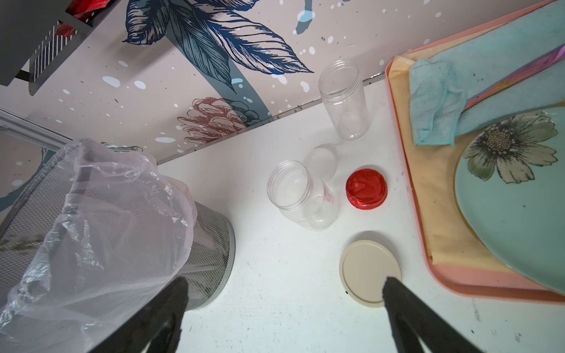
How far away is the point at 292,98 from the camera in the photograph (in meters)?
0.497

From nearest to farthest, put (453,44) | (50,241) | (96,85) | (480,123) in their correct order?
(50,241), (480,123), (453,44), (96,85)

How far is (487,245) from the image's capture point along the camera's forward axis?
0.220 metres

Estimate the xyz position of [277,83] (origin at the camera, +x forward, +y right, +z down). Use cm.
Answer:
(46.6, -1.3, -19.8)

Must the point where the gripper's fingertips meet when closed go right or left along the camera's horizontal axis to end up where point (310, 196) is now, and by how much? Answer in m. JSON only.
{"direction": "right", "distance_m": 0.033}

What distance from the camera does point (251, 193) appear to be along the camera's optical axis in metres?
0.448

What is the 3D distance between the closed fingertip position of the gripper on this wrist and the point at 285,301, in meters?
0.271

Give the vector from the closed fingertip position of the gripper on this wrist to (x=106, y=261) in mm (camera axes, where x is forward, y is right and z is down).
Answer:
(100, -176, 30)

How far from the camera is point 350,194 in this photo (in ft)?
1.082

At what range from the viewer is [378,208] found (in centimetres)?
31.2

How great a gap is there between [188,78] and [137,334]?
50.3 cm

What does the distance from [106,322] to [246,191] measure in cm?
28.9

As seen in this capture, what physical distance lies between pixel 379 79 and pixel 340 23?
0.133 meters

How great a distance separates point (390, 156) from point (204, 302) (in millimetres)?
416

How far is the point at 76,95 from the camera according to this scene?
501mm

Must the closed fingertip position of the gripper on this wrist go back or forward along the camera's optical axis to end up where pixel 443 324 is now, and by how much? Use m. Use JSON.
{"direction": "back", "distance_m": 0.029}

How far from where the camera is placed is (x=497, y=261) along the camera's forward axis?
8.75 inches

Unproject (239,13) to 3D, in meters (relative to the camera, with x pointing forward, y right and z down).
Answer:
(0.351, -0.078, -0.266)

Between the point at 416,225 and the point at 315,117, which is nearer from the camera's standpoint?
the point at 416,225

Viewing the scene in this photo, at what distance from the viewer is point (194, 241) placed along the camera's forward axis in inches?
12.83

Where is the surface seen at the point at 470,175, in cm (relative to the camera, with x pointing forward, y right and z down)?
(25.7, 24.4, 0.1)

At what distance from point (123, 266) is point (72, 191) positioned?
0.281 ft

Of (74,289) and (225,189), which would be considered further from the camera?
(225,189)

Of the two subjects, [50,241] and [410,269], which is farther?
[410,269]

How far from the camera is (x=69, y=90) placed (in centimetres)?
48.7

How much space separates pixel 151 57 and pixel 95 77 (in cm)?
16.3

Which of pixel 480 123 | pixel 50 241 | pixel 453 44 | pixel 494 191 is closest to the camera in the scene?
pixel 50 241
